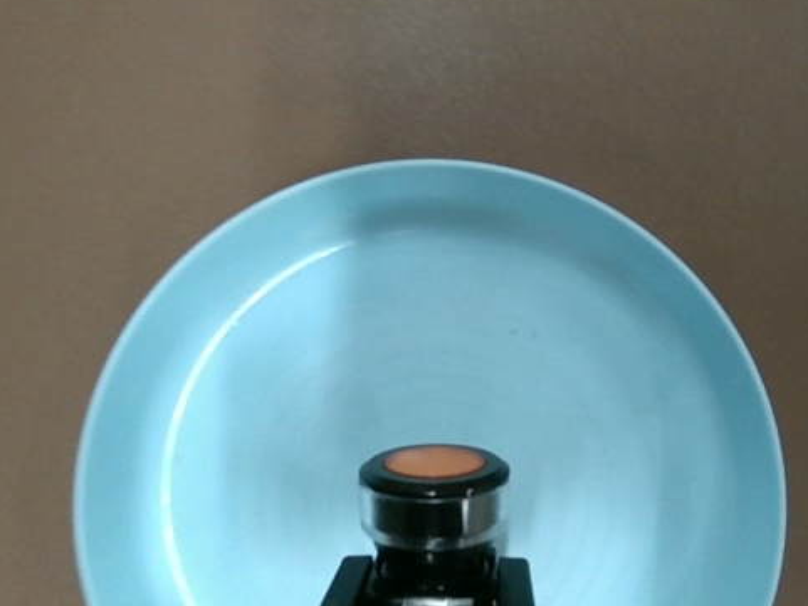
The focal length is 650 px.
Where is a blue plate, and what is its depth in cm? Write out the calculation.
Location: (380, 306)
Edge pixels: (91, 407), (773, 426)
Size in the image = sqrt((773 - 91)^2 + (426 - 407)^2) = 682 px
True size: about 17.9 cm
Depth = focal length * true size / size in the image = 650 * 17.9 / 682 = 17.1 cm
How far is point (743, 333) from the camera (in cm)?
19.1
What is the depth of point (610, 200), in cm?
18.8
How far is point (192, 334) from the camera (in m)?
0.17
